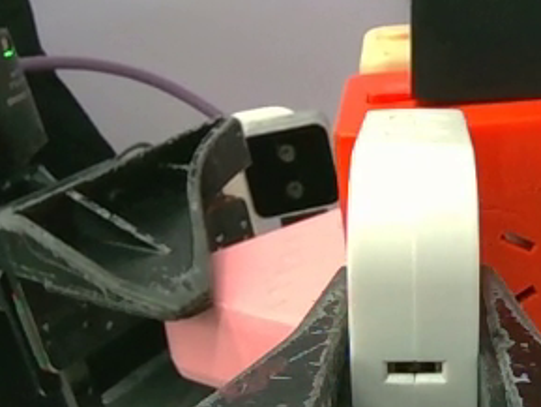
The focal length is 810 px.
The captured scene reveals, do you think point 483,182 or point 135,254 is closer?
point 483,182

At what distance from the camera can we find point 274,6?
2.963 feet

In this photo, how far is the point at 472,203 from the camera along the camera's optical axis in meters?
0.106

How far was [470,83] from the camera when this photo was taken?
17.4 centimetres

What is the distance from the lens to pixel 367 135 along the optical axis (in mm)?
120

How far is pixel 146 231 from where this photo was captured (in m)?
0.283

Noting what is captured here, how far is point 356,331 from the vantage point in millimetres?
108

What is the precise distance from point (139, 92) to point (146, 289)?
2.049ft

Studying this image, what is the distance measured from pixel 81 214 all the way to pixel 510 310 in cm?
19.7

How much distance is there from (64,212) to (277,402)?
20.8cm

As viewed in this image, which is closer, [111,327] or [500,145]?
[500,145]

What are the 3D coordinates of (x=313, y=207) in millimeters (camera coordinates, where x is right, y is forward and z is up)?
(21, 380, -2)

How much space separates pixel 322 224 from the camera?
0.898 ft

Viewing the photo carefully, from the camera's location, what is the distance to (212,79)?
0.889 meters

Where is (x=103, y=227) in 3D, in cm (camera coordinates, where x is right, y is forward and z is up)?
(-5.3, 28.3, -0.8)

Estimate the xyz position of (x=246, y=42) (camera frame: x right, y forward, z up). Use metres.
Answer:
(-0.023, 0.897, 0.175)

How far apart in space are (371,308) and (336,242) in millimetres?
154

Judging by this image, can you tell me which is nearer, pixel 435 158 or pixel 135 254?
pixel 435 158

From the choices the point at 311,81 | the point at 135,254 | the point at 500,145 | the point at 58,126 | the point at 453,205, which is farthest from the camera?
the point at 311,81

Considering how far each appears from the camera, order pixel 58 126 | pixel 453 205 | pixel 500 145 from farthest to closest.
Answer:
pixel 58 126
pixel 500 145
pixel 453 205

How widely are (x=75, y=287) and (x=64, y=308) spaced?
0.028 meters

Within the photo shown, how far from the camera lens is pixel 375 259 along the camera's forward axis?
106mm

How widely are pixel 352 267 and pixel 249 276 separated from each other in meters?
0.149
